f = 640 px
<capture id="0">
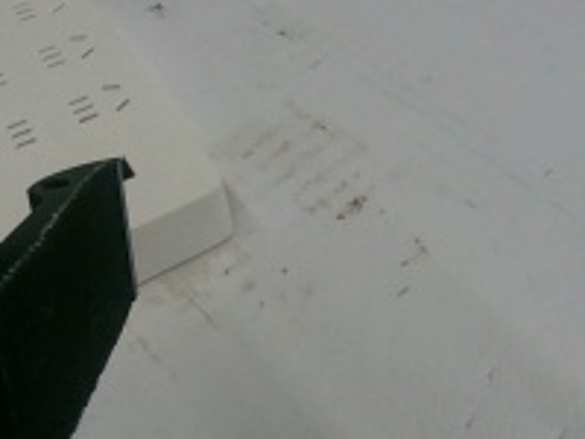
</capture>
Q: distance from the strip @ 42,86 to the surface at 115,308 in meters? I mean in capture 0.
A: about 0.192 metres
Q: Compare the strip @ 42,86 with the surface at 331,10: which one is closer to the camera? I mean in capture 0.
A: the strip @ 42,86
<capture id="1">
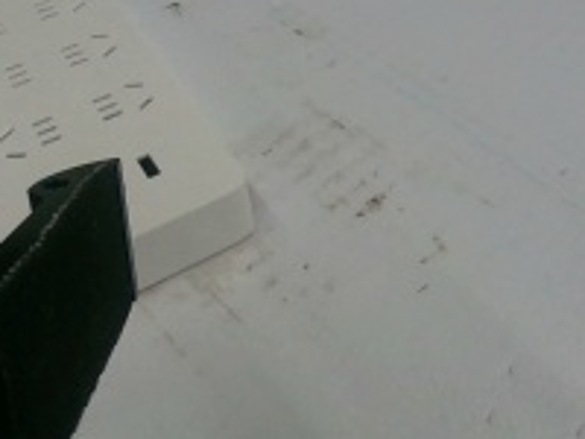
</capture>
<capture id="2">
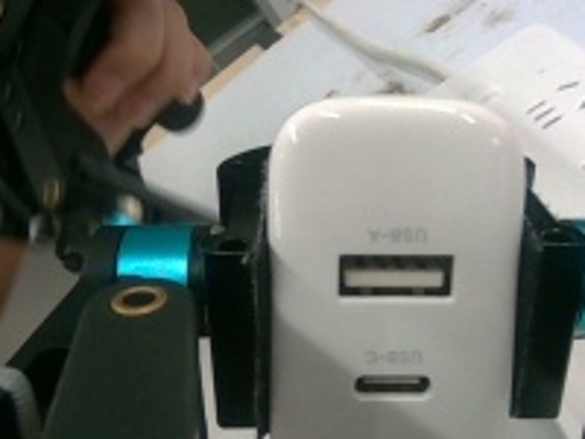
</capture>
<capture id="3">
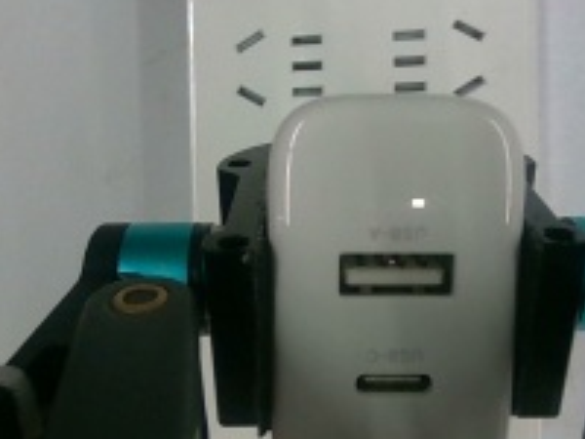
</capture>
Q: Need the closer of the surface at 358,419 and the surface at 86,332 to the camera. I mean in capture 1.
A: the surface at 86,332
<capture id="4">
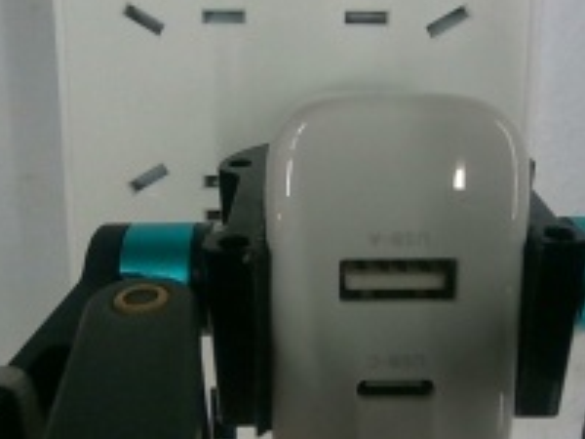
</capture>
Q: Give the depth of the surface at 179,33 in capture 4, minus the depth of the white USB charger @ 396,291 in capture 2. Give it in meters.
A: 0.027 metres
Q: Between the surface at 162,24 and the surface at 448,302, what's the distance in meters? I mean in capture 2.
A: about 0.169 metres
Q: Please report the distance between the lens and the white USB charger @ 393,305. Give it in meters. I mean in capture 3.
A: about 0.071 metres
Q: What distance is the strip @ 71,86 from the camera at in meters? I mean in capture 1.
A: about 0.271 metres
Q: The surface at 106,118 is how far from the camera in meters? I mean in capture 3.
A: about 0.199 metres
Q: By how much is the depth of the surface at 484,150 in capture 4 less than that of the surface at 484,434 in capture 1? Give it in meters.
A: 0.132 metres
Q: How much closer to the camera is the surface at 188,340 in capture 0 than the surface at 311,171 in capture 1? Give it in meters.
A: 0.053 metres
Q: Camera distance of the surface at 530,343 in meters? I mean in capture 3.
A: about 0.074 metres
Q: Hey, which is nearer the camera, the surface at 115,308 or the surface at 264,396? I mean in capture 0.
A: the surface at 115,308
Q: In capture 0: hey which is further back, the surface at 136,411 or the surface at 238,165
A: the surface at 238,165
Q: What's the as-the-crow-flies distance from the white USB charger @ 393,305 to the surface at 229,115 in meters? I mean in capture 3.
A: about 0.102 metres
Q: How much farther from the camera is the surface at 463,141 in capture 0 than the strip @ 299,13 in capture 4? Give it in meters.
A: 0.165 metres
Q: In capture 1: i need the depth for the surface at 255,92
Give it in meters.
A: about 0.309 metres
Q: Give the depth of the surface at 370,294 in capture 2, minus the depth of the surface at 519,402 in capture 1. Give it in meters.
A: -0.116 metres
